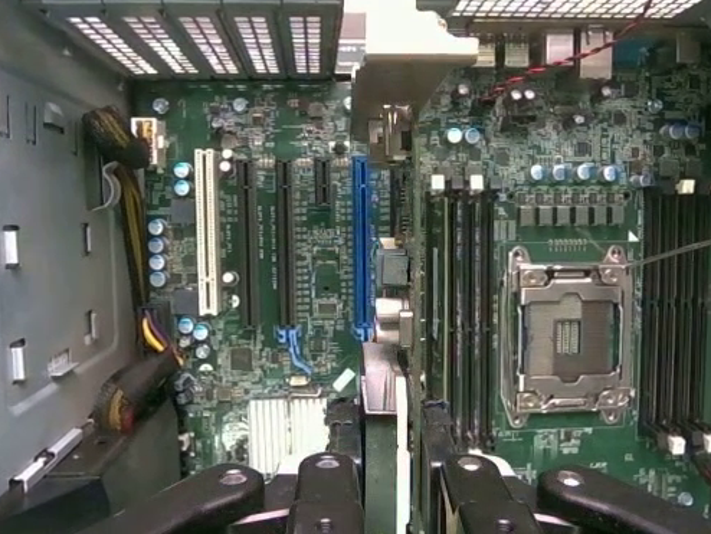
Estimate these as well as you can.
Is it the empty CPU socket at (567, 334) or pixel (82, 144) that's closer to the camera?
pixel (82, 144)
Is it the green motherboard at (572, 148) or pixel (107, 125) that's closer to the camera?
pixel (107, 125)
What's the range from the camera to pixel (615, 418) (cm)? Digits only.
32.5
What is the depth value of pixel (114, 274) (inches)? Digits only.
10.8
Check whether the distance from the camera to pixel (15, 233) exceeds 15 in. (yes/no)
No.
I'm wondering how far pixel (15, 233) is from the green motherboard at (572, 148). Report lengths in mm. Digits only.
270
